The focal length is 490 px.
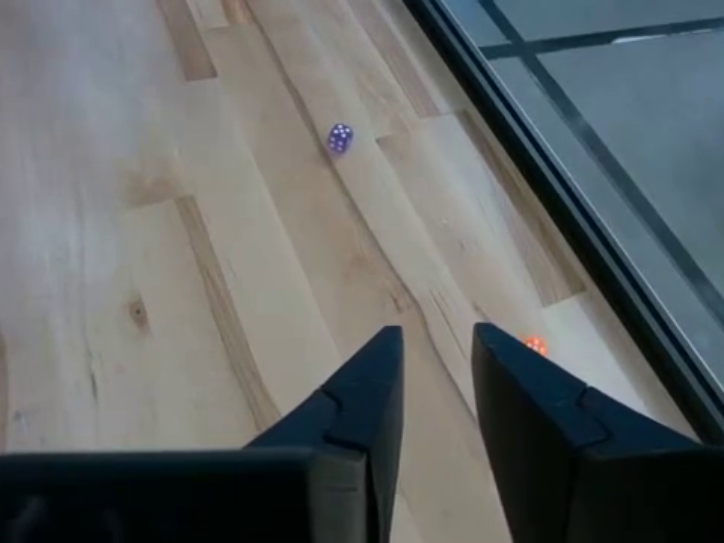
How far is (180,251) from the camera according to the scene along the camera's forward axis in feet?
0.962

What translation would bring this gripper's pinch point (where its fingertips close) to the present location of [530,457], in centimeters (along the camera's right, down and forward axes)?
(0.6, 0.9, -3.7)

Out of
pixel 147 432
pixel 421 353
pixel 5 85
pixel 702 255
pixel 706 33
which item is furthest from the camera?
pixel 706 33

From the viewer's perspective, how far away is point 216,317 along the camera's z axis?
0.278 metres

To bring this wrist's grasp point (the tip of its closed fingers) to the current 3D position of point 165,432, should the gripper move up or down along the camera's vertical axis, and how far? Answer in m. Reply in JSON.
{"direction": "down", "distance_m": 0.060}

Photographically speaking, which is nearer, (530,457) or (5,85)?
(530,457)

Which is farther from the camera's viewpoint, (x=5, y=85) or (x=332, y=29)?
(x=332, y=29)

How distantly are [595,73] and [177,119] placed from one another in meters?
2.068

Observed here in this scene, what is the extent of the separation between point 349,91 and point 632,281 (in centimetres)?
24.7

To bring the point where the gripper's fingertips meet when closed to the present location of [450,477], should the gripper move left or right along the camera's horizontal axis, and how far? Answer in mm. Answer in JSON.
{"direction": "right", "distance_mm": 28}

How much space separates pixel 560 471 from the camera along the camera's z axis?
0.061 metres

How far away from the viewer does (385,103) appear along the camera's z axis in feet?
1.241

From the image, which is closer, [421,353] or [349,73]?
[421,353]

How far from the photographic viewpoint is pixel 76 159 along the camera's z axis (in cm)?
31.2

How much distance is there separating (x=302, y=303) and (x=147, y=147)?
0.482ft

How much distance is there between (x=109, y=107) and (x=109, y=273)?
0.125 m

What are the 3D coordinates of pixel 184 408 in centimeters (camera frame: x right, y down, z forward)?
(-8.8, 6.9, 25.3)

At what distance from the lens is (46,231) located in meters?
0.287

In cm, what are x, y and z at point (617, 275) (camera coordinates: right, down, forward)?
(17.0, 0.3, 31.1)

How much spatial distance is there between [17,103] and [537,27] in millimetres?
2174

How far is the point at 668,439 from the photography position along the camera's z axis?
5.7 centimetres

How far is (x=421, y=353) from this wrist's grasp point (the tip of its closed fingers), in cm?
18.1

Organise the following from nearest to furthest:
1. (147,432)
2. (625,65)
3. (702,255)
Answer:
(147,432) → (702,255) → (625,65)

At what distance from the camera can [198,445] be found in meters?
0.246

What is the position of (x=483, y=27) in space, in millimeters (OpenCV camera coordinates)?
(502, -1001, 1970)

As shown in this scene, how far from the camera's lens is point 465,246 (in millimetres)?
326

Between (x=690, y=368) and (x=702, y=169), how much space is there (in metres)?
1.903
